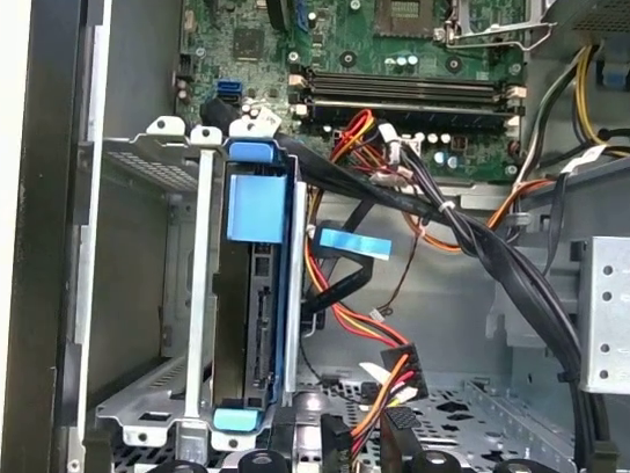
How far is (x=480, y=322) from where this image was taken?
336mm

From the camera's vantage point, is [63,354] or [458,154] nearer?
[63,354]

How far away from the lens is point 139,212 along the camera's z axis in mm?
279

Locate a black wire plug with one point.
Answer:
(338, 442)

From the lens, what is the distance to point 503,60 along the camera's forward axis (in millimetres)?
327

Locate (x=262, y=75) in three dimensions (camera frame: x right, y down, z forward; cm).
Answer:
(-3.7, -11.3, 32.8)

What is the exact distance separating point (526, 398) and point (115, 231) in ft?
0.90

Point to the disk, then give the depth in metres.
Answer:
(257,317), 0.185 metres

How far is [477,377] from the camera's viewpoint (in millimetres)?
333

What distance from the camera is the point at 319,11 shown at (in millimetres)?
332

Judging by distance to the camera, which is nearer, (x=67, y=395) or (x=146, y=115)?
(x=67, y=395)

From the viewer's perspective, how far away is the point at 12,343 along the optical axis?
0.16 meters

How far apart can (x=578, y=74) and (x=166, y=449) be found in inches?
13.03

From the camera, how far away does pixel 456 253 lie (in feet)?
1.11

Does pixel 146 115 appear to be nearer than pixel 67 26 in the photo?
No

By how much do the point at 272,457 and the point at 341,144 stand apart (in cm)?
18.5

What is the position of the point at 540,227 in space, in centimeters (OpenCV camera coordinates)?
(13.7, -0.5, 28.0)

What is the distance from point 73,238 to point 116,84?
9.3cm

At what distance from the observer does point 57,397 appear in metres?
0.16
